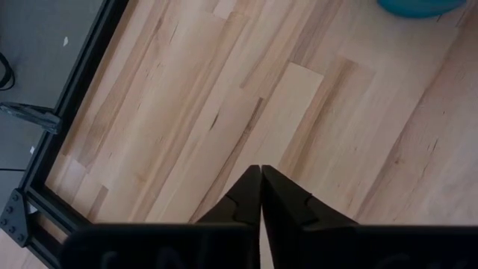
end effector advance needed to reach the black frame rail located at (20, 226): 7 inches
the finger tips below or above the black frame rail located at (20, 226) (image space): above
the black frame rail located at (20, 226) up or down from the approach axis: down
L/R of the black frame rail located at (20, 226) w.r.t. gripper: left
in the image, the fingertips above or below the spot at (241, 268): above
